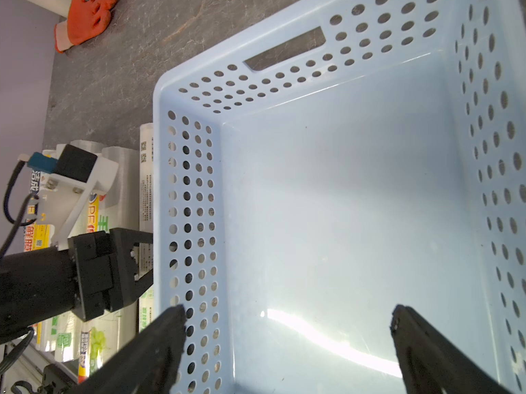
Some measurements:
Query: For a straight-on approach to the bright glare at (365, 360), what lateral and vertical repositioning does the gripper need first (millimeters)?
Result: right: 67 mm, down: 115 mm
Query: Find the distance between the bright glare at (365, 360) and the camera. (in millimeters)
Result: 192 mm
